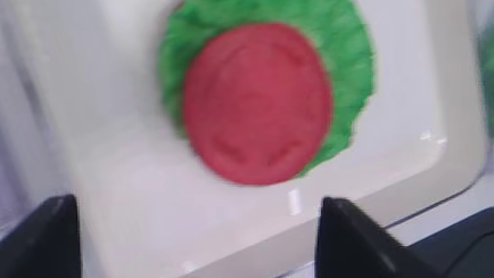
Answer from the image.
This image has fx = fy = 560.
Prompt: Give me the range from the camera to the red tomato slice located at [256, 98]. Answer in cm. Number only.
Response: 25.0

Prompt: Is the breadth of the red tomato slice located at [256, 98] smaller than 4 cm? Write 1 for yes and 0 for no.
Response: 0

